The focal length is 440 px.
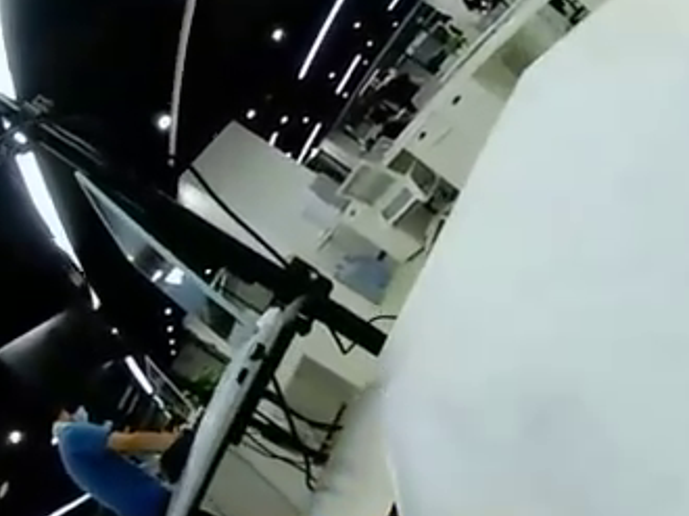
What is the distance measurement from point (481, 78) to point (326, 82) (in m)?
3.58

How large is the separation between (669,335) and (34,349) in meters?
1.74

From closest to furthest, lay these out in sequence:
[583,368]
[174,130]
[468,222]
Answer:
[583,368] → [468,222] → [174,130]

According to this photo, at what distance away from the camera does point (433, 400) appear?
0.31m

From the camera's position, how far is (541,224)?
1.092 ft

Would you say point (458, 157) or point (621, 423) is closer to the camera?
point (621, 423)

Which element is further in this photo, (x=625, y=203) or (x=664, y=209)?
(x=625, y=203)

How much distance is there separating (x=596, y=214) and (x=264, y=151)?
15.887 ft

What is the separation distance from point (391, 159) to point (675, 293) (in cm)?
304.6

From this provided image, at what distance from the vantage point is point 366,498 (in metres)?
0.30

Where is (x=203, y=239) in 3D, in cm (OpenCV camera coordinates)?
(-17.4, -2.8, 52.9)

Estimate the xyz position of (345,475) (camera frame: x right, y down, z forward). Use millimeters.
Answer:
(-2, 199, 373)

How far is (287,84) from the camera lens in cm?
527.7

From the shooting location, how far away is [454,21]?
4678mm

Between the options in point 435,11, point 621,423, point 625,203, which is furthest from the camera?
point 435,11

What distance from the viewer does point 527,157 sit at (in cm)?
47.9

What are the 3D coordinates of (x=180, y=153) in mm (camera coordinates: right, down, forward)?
(-1835, -1225, 4646)

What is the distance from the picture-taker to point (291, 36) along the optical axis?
469.6 centimetres

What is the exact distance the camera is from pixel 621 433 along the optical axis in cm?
13.7

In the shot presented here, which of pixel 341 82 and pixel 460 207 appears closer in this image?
pixel 460 207

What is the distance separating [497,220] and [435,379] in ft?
0.62

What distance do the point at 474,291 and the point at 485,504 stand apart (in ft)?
0.70

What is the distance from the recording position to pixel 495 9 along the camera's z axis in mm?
4445
